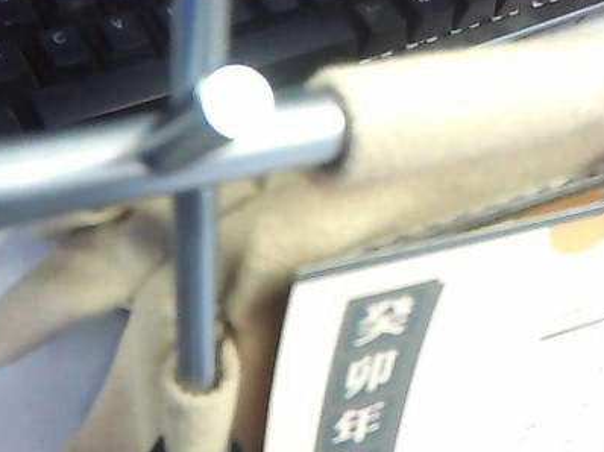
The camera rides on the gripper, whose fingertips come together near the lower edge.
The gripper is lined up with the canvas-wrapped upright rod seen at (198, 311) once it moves 0.2 centimeters to the right and 2.9 centimeters up.
